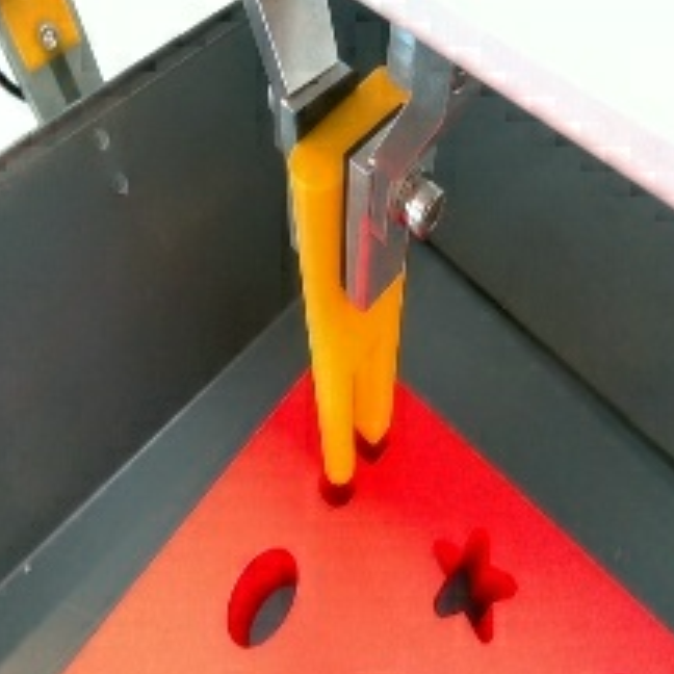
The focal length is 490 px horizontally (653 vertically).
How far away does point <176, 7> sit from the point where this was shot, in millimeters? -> 574 mm.
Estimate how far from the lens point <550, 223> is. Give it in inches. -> 12.7 in.
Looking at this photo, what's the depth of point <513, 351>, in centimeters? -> 33.1 cm.
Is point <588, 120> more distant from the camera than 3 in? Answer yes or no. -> No.
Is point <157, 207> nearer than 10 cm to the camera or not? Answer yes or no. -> No.
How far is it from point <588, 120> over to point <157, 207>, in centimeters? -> 24.7 cm.
